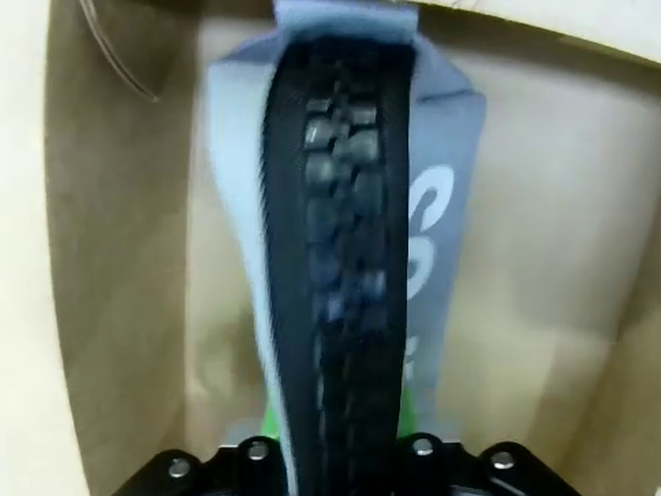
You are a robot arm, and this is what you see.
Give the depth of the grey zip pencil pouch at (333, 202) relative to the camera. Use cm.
~7.7 centimeters
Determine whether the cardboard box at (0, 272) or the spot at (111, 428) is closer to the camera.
The cardboard box at (0, 272)
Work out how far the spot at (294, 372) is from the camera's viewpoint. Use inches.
~3.3 inches
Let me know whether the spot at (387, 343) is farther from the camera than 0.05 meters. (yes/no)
Yes
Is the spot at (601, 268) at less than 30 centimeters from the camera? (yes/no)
Yes
